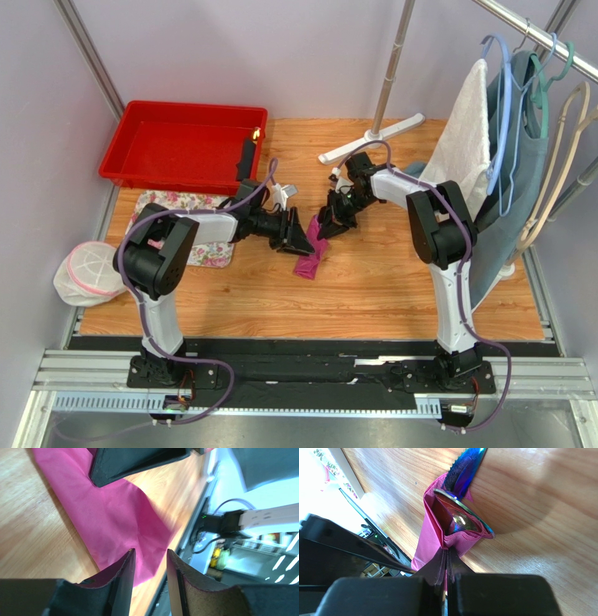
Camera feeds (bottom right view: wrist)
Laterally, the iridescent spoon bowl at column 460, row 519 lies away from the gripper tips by 10 millimetres to the right.
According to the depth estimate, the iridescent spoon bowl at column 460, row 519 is 101 millimetres from the camera.
